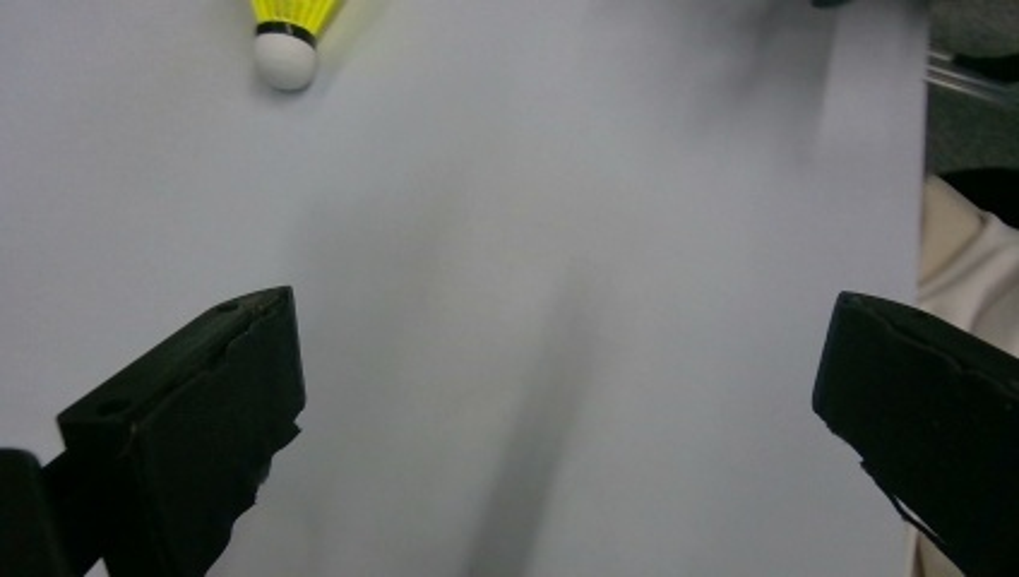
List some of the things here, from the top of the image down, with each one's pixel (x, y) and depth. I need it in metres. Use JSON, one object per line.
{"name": "yellow shuttlecock", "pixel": [289, 32], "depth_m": 0.230}
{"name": "beige cloth", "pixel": [969, 258], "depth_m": 0.281}

